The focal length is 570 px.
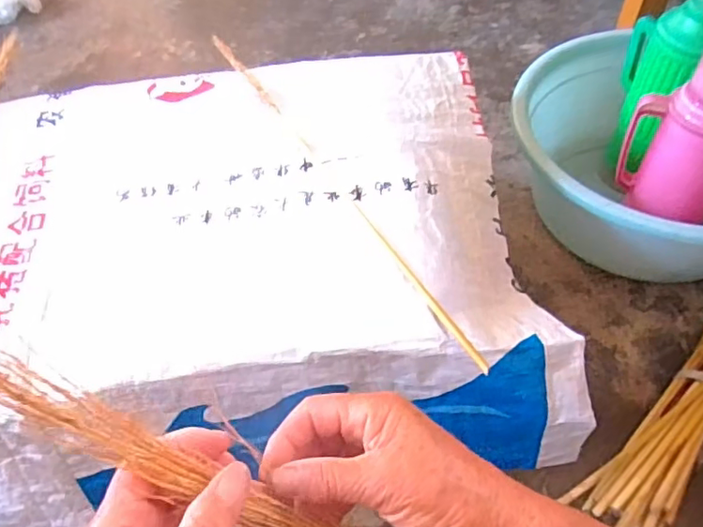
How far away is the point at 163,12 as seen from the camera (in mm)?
1394

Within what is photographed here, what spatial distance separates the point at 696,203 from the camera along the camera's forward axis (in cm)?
77.3

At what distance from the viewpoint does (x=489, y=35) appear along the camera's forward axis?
1290mm

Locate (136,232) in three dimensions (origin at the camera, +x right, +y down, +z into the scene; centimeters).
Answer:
(-23.7, -3.5, 62.9)

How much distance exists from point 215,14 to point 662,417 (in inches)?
50.11

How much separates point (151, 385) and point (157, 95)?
41.8 cm

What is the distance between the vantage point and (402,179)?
0.642 metres

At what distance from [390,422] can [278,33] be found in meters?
1.250

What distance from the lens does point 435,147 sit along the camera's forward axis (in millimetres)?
690

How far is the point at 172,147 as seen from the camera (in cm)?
70.0

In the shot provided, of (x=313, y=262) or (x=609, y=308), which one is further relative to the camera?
(x=609, y=308)

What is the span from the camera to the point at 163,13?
1.395m

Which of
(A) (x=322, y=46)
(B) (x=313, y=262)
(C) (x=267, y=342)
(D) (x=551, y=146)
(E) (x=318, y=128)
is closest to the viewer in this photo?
(C) (x=267, y=342)

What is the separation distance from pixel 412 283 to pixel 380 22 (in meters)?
0.981

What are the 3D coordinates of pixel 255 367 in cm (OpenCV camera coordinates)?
(-8.9, 9.7, 53.0)

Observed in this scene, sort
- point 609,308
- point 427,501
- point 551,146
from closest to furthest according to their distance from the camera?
point 427,501, point 609,308, point 551,146

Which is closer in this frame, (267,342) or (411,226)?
(267,342)

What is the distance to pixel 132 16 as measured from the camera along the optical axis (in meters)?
1.395

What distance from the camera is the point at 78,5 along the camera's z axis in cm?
144.6

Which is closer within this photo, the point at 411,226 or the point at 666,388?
the point at 411,226

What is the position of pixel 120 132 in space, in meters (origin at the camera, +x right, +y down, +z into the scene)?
(-0.292, -0.166, 0.720)

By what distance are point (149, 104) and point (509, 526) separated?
68.4cm

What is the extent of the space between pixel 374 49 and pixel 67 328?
991mm
